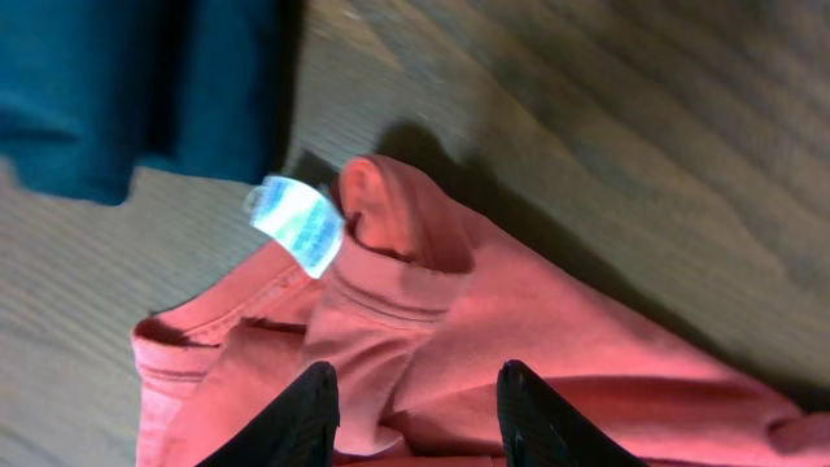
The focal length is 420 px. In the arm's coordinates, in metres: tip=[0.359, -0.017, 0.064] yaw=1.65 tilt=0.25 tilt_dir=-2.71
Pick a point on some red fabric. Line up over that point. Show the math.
Red fabric: at (436, 302)
Spot straight below the gripper: (426, 312)
Error right in the image ~ 0.003 m
Error up in the image ~ 0.003 m
Image right, in the arm's axes = (cos(yaw), sin(yaw)) = (cos(1.65), sin(1.65)) = (-0.079, 0.997)
Image up, in the arm's axes = (-sin(yaw), cos(yaw)) = (-0.997, -0.079)
Move = error right * image right + error up * image up = 0.003 * (-0.079, 0.997) + 0.003 * (-0.997, -0.079) = (-0.003, 0.003) m
Goal = tip + move = (0.359, -0.017) + (-0.003, 0.003) = (0.356, -0.014) m
Distance to move = sqrt((-0.003)**2 + 0.003**2) = 0.004 m
Lined up before moving (within 0.02 m)? 0.004 < 0.02, so yes
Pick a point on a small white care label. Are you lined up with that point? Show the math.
Small white care label: at (295, 215)
Spot straight below the gripper: (426, 312)
Error right in the image ~ -0.052 m
Error up in the image ~ 0.025 m
Image right, in the arm's axes = (cos(yaw), sin(yaw)) = (cos(1.65), sin(1.65)) = (-0.079, 0.997)
Image up, in the arm's axes = (-sin(yaw), cos(yaw)) = (-0.997, -0.079)
Move = error right * image right + error up * image up = -0.052 * (-0.079, 0.997) + 0.025 * (-0.997, -0.079) = (-0.021, -0.054) m
Goal = tip + move = (0.359, -0.017) + (-0.021, -0.054) = (0.338, -0.071) m
Distance to move = sqrt((-0.021)**2 + (-0.054)**2) = 0.058 m
Lined up (within 0.02 m)? 0.058 >= 0.02, so no
